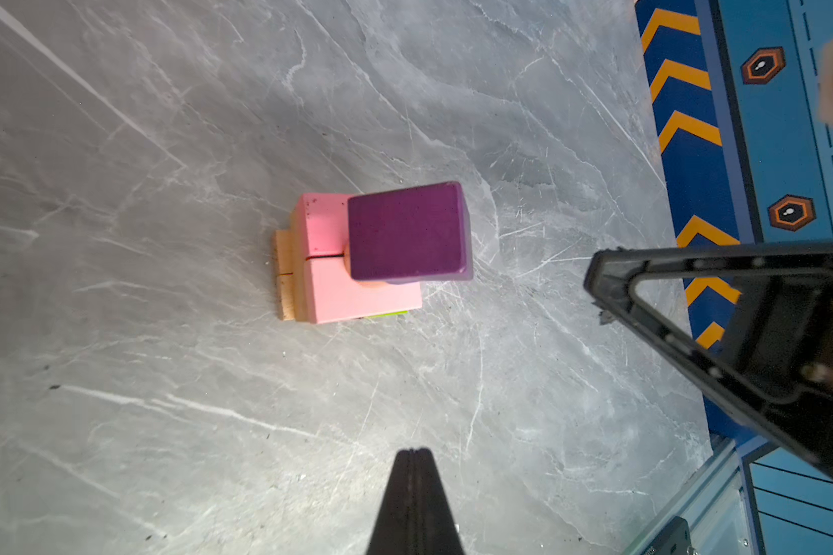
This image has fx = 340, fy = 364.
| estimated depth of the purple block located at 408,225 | 11.8 cm |
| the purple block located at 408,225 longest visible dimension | 4.3 cm |
